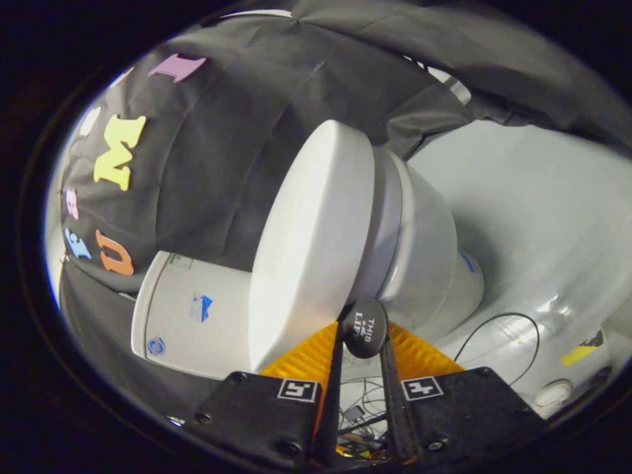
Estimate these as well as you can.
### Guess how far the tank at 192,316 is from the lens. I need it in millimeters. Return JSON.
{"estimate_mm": 388}

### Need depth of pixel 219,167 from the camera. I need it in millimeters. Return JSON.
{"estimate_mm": 811}

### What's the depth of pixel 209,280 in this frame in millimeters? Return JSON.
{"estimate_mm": 498}

